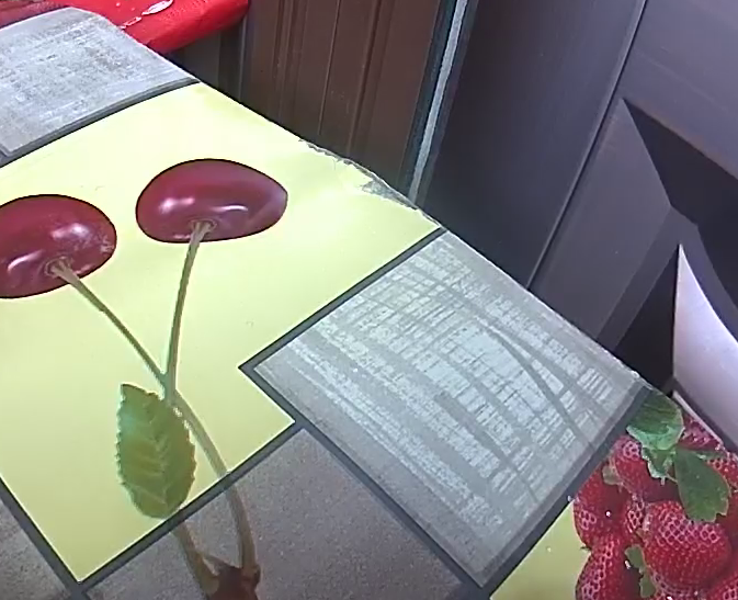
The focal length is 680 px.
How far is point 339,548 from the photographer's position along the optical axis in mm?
117

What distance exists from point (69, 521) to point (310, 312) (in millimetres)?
71

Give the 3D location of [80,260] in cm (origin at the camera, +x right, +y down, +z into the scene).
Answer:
(-6.9, -1.1, 15.4)

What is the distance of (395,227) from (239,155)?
51mm

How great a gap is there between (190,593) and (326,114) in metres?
0.30

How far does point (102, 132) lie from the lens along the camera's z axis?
192 mm

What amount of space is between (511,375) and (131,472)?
0.09m

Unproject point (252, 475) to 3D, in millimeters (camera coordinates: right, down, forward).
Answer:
(-22, 33, 123)

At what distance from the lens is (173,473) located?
12.0 cm

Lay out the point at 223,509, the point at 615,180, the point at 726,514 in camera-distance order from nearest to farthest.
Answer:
the point at 223,509
the point at 726,514
the point at 615,180

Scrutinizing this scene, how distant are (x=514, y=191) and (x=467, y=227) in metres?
0.05

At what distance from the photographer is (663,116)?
1.167ft

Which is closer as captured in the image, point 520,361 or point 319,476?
point 319,476

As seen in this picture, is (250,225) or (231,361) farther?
(250,225)

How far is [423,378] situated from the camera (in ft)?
0.48

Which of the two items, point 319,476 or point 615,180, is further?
point 615,180

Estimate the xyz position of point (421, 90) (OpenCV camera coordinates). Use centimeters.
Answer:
(2.9, -10.0, 31.5)

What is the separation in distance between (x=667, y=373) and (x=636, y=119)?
0.548 feet

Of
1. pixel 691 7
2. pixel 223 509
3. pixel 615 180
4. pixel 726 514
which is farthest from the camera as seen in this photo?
pixel 615 180

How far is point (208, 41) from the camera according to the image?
1.817ft

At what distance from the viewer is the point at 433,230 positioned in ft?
0.60

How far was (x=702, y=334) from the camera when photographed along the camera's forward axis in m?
0.40

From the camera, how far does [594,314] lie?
45.4 centimetres
